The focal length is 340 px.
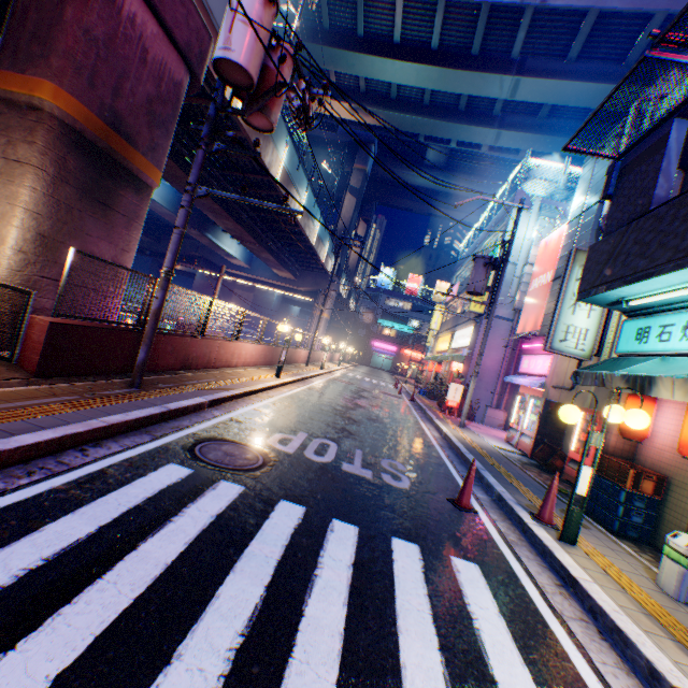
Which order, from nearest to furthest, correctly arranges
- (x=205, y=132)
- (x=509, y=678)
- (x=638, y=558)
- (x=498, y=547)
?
(x=509, y=678) < (x=498, y=547) < (x=638, y=558) < (x=205, y=132)

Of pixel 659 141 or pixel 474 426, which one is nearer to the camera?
pixel 659 141

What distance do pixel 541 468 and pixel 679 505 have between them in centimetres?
480

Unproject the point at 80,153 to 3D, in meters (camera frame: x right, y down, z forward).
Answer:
(-5.37, -3.88, 7.00)

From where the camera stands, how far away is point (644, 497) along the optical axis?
6.02 meters

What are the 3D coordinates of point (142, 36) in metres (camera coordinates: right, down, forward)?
(-4.44, -6.78, 7.57)

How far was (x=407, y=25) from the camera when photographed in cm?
2391

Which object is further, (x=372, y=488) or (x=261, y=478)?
(x=372, y=488)

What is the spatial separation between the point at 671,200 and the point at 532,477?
653cm

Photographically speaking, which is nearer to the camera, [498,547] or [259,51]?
[498,547]

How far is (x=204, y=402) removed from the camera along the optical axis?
24.0ft

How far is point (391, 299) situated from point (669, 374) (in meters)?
65.7

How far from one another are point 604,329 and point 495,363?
7.82 m

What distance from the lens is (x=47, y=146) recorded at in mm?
6449

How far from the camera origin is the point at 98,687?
5.97 ft

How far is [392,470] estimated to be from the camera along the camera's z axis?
686 centimetres

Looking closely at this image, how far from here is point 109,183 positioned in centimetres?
782

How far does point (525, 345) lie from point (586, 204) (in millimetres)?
7104

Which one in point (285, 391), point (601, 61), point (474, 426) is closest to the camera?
point (285, 391)

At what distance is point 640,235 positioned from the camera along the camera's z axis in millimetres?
5836

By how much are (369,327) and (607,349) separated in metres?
59.4

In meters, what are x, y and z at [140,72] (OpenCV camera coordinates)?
(-4.60, -6.13, 7.77)

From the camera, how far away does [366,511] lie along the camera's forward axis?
15.5 ft
